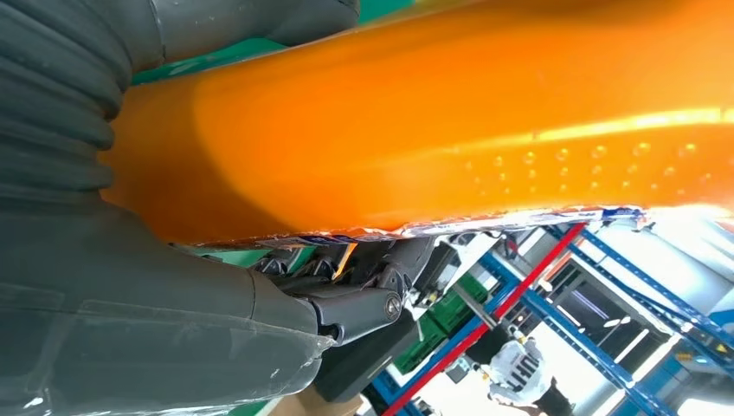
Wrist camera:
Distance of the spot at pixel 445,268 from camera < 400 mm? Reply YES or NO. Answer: NO
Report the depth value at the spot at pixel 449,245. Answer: about 890 mm
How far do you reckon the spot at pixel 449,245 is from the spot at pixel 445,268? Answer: about 55 mm
